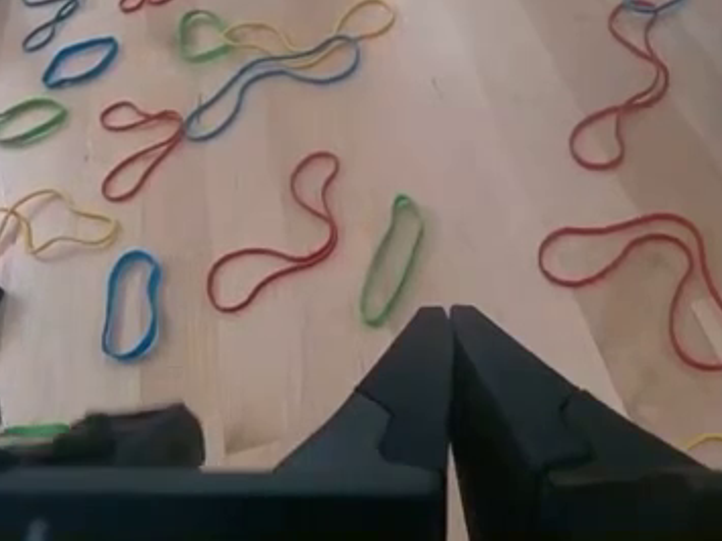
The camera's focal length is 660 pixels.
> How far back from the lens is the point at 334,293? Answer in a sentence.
The camera sees the point at 334,293 at a depth of 36.4 cm.
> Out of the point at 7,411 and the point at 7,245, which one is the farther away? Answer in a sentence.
Ranking the point at 7,411 and the point at 7,245 by depth, the farther comes out as the point at 7,245.
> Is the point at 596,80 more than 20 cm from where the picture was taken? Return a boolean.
true
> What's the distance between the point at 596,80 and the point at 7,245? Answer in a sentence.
The point at 596,80 and the point at 7,245 sit about 40.0 cm from each other.
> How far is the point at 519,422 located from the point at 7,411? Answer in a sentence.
Measured point to point, the point at 519,422 and the point at 7,411 are 38.4 cm apart.
